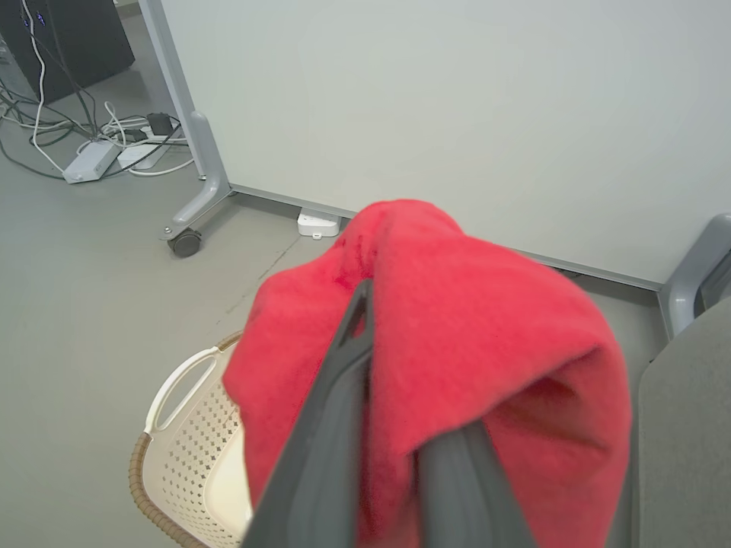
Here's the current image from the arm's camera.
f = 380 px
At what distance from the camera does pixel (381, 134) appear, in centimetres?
Looks like 63.6 centimetres.
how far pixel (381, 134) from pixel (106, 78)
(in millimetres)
1672 millimetres or so.
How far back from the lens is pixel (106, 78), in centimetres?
165.9 centimetres from the camera.
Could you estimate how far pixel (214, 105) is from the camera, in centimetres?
Roughly 74.0 centimetres.
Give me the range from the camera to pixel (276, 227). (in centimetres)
I'd say 88.3 centimetres.
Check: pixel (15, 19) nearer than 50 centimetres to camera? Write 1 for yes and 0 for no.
0
